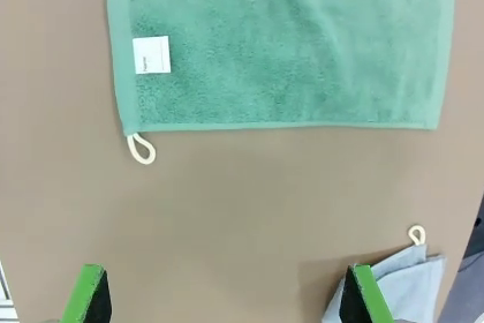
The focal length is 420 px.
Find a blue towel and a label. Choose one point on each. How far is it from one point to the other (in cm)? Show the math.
Blue towel: at (406, 277), depth ≈ 48.8 cm
Label: at (151, 57), depth ≈ 34.7 cm
Offset across the image ≈ 38.1 cm
Depth offset = 48.8 − 34.7 = 14.1 cm
Total distance = √(offset across the image² + depth offset²) = √(38.1² + 14.1²) = 40.6 cm
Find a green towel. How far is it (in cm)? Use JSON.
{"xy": [285, 0], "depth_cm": 34.3}
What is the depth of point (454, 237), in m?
0.50
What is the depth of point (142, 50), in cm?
34.4
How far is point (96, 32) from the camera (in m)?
0.33
